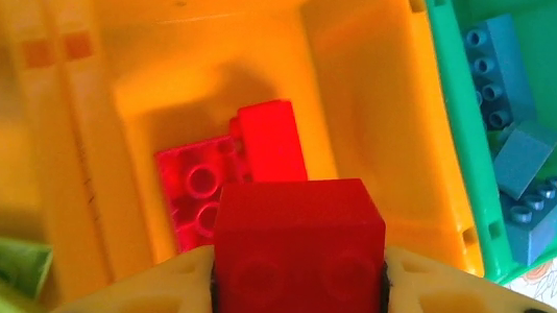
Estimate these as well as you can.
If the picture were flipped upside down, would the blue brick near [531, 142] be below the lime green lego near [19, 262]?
yes
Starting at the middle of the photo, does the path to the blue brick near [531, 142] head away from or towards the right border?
towards
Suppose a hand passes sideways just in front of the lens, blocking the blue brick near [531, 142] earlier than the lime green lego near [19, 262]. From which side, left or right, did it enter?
right
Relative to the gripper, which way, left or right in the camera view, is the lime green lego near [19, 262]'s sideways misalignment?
left
